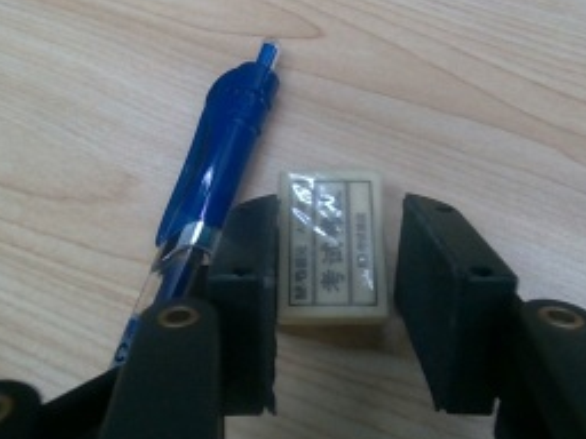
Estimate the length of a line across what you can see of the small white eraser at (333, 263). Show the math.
Physical span: about 2.9 cm
Edge pixels: (333, 172), (333, 323)
Apparent span = 323 - 172 = 151 px
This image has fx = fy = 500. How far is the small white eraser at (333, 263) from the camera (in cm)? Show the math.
Depth = focal length * physical span / apparent span = 500 * 2.9 / 151 = 9.6 cm
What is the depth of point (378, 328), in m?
0.11
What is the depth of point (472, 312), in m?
0.07
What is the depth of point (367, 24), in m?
0.14
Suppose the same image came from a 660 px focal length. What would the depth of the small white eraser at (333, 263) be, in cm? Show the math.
Depth = focal length * physical span / apparent span = 660 * 2.9 / 151 = 12.7 cm
